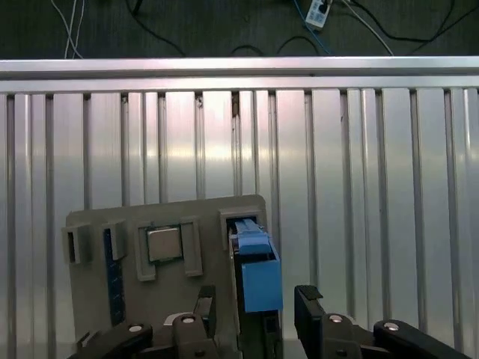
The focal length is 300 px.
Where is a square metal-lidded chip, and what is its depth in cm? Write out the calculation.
Position in the image: (163, 239)
Edge pixels: (148, 245), (180, 242)
Size in pixels = √((180 - 148)² + (245 - 242)²) = 32 px
Actual size ≈ 3.1 cm
Depth = focal length · actual size / size in pixels = 300 · 3.1 / 32 = 29.1 cm
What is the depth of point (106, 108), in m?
0.317
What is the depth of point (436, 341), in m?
0.098
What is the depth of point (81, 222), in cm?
30.2
